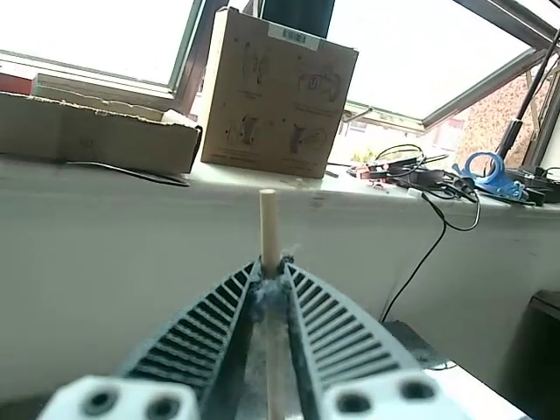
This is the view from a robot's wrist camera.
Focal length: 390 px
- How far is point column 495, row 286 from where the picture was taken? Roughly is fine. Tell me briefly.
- Around 37 in.
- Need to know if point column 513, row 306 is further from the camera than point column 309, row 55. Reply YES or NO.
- YES
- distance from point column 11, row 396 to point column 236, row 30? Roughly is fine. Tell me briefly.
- Just about 19 in.
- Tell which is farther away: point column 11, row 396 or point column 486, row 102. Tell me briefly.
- Point column 486, row 102.
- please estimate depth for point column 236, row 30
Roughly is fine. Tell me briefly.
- 19 in from the camera.
